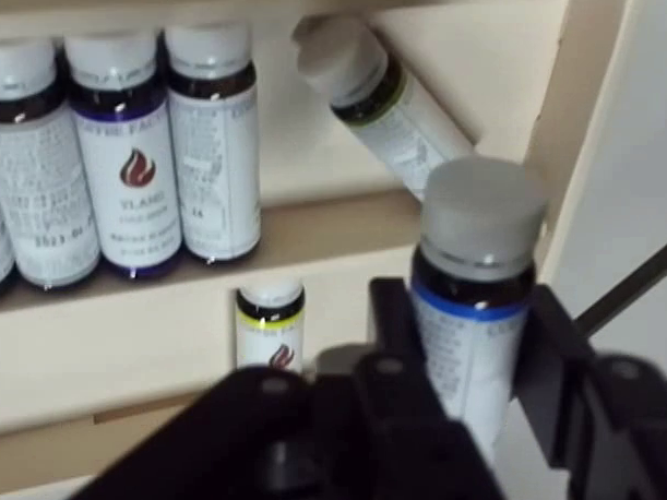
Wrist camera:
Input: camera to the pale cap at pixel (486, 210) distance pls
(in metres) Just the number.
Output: 0.149
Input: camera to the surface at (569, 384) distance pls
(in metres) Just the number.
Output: 0.136
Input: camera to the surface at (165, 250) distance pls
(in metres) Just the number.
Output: 0.232
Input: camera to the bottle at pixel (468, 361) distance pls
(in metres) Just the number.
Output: 0.159
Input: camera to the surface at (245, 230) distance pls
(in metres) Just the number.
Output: 0.236
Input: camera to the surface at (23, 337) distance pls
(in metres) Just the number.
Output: 0.268
